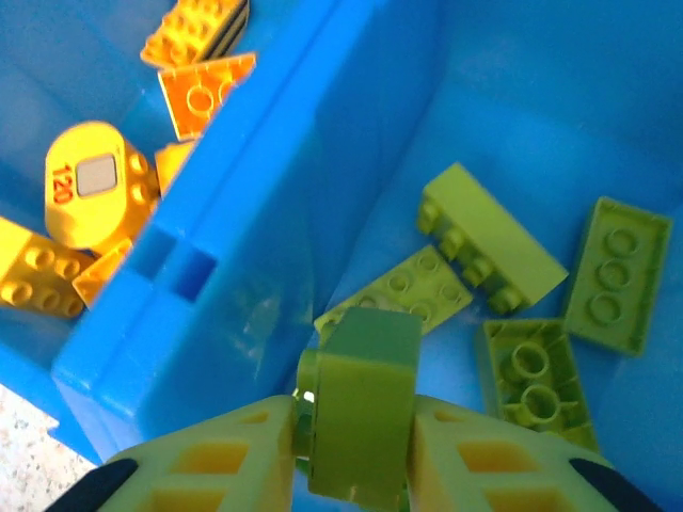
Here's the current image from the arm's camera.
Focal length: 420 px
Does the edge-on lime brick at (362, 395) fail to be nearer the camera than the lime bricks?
no
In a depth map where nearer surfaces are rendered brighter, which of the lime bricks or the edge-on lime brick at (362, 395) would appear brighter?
the edge-on lime brick
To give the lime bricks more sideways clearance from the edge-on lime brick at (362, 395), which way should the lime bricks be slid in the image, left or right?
right
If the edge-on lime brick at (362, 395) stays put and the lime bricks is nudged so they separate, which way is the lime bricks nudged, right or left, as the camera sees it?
right
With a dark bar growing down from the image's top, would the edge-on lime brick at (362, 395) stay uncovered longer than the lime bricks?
yes
